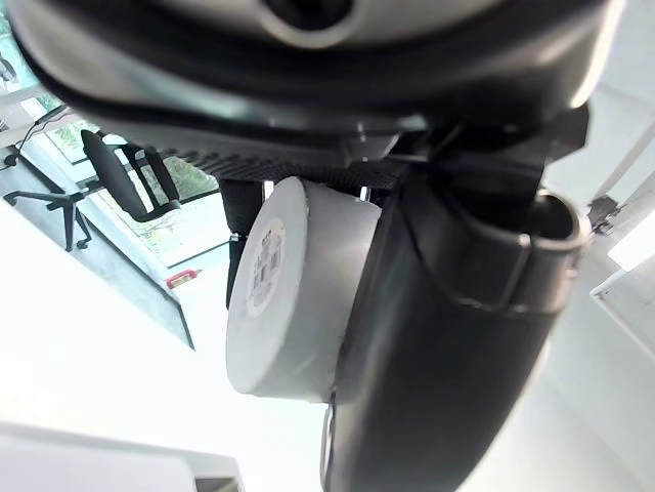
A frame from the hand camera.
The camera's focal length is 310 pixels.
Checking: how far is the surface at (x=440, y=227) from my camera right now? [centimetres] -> 4.9
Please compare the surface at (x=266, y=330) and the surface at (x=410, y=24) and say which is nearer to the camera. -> surface at (x=410, y=24)
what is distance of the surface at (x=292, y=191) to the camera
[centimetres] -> 9.6
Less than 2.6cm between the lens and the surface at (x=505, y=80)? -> No
